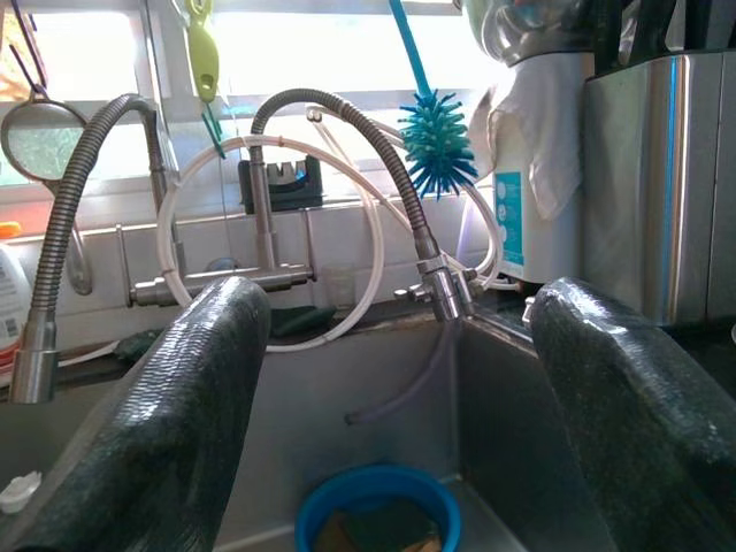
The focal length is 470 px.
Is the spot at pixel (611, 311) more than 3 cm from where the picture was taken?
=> Yes
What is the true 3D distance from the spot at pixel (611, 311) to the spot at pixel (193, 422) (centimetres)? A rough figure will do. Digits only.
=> 7
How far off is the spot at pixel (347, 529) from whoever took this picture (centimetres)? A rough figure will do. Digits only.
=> 46
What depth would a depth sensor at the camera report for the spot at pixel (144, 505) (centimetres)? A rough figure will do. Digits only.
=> 5
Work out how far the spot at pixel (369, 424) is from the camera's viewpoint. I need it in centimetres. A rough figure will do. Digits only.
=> 51
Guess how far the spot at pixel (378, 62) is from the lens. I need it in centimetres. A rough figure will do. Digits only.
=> 60
